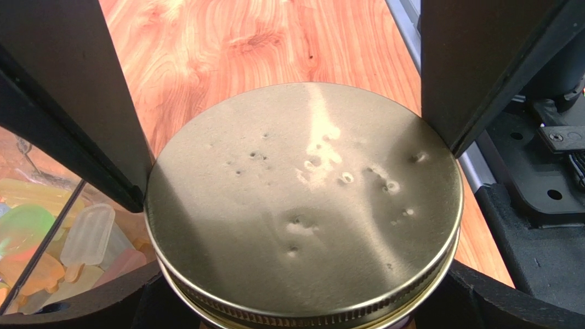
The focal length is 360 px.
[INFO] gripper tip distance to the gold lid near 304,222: 0.070 m.
